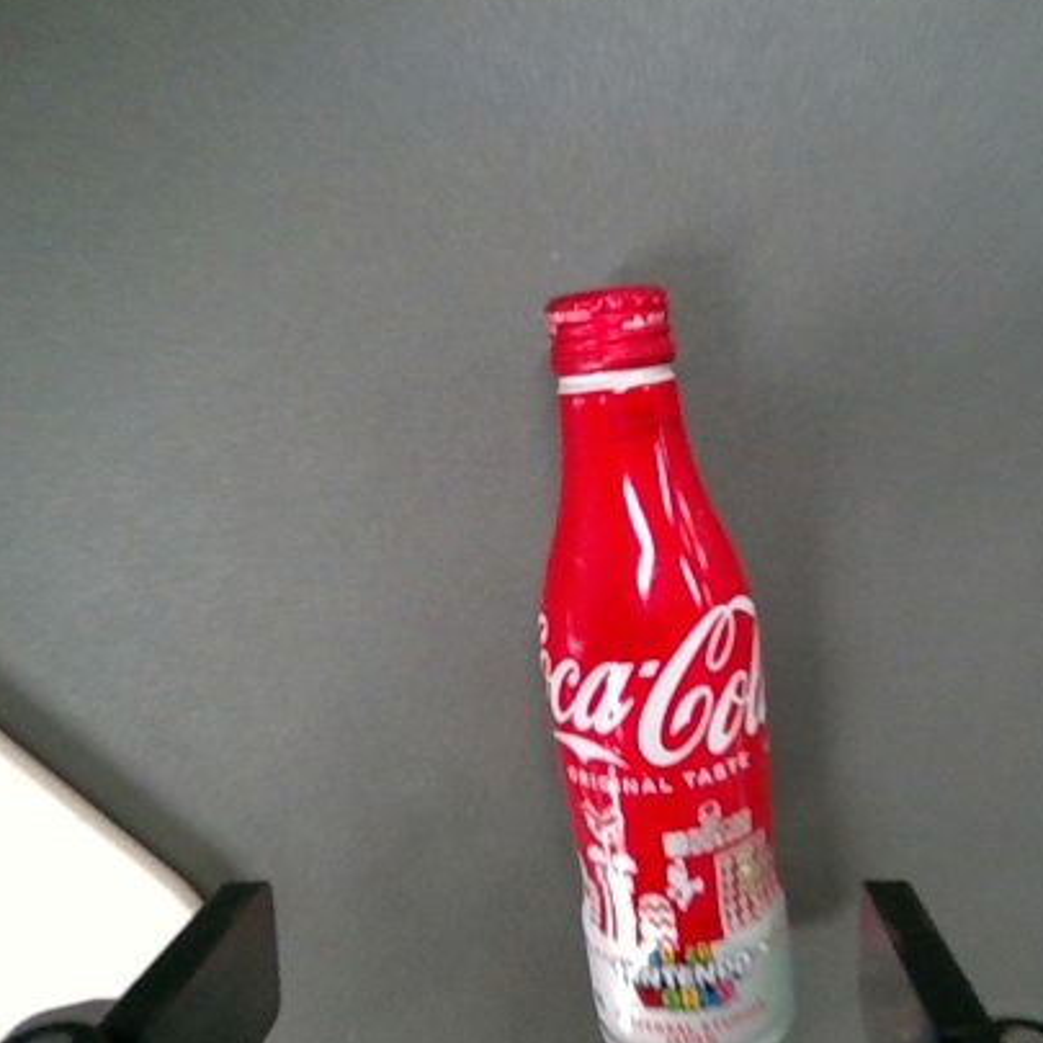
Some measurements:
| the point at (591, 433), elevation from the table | 5.3 centimetres |
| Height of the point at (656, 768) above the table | 6.9 centimetres |
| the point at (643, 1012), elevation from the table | 6.4 centimetres |
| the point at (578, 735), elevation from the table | 6.1 centimetres |
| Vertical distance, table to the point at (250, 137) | 0.0 centimetres |
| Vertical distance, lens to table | 25.5 centimetres |
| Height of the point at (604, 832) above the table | 6.3 centimetres |
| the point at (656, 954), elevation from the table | 6.6 centimetres |
